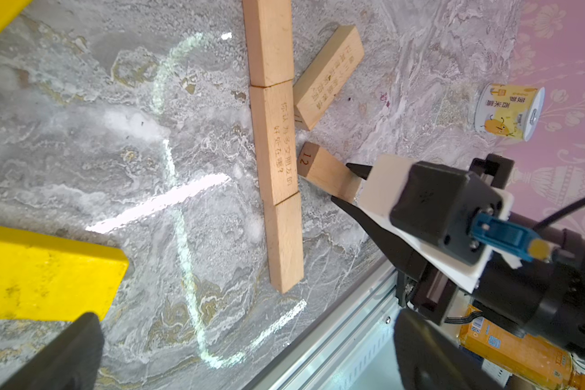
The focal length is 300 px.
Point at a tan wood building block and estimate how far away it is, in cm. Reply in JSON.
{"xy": [331, 68], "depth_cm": 20.9}
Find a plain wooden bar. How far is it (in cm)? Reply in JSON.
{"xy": [322, 170], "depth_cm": 22.9}
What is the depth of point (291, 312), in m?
0.27
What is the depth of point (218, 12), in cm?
16.2
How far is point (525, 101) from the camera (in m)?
0.42
